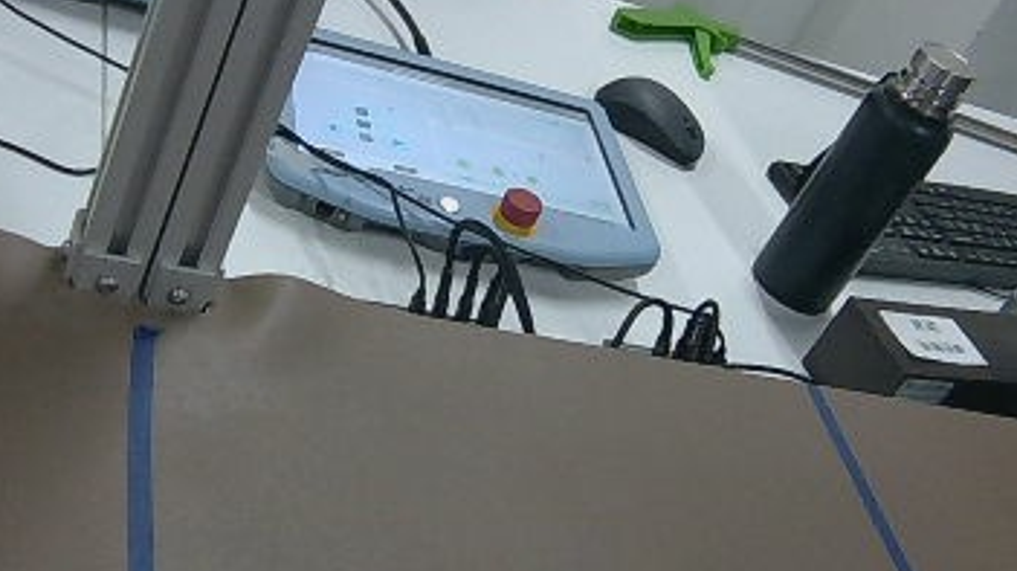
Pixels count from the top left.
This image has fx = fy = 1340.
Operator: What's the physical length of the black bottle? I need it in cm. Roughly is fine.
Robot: 23 centimetres
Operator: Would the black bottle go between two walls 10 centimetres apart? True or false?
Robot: true
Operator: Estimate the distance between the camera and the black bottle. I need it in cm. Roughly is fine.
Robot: 99 centimetres
